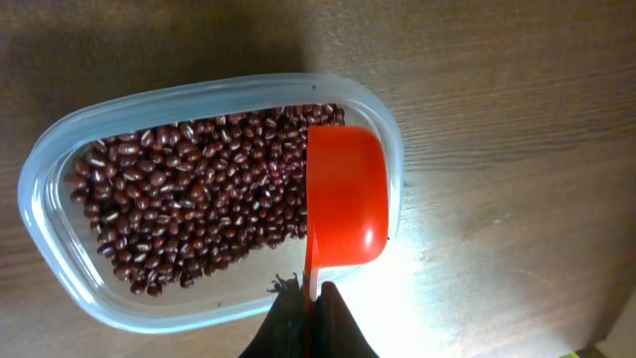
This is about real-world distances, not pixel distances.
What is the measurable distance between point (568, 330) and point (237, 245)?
52.8 cm

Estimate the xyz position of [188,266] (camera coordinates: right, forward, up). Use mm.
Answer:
(-69, 175, -48)

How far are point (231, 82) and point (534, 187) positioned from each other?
11.75 inches

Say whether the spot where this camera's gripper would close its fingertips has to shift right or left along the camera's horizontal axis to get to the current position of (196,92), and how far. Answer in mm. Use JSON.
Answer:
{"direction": "left", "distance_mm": 45}

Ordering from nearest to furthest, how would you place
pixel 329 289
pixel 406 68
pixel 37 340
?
pixel 329 289 < pixel 406 68 < pixel 37 340

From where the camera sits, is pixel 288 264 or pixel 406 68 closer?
pixel 406 68

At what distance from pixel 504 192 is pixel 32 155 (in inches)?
12.87

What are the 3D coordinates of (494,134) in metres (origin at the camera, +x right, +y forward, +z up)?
(0.145, 0.259, 0.035)

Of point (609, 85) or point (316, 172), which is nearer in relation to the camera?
point (316, 172)

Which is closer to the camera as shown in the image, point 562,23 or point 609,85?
point 562,23

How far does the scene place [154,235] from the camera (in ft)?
0.526

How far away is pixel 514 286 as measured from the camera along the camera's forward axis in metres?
0.369

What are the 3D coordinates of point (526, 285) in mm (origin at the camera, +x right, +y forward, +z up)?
(248, 375, -126)

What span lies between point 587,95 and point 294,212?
0.265 metres

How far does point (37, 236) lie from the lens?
4.87 inches

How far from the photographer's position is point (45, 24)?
0.154 metres

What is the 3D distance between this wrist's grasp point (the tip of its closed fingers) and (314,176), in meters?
0.039

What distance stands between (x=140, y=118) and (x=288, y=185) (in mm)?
90

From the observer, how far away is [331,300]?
77mm

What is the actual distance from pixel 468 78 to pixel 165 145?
0.204m

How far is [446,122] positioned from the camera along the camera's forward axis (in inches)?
9.49

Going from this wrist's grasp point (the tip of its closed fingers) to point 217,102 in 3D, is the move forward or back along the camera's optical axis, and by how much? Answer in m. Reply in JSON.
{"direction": "forward", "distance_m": 0.030}

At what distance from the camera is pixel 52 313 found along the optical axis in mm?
226

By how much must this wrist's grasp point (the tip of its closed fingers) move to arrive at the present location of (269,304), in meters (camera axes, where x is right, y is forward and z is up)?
(-0.025, 0.081, -0.034)

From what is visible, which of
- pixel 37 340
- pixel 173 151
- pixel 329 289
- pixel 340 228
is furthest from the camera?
pixel 37 340

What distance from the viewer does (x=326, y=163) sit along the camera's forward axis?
11.2 centimetres

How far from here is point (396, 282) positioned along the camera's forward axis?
1.016 feet
